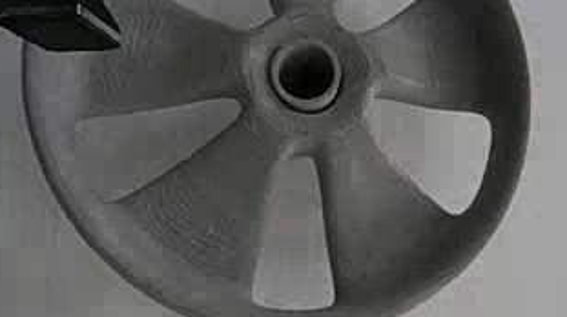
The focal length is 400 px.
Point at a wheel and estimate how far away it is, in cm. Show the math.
Pixel: (305, 71)
Edge pixels: (41, 162), (522, 162)
Span in the image = 522 - 41 = 481 px
Physical span ≈ 26.9 cm
Distance from the camera = focal length · physical span / span in the image = 400 · 26.9 / 481 = 22.4 cm
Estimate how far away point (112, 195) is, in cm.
31.6
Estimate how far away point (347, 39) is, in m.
0.22
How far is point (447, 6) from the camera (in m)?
0.26
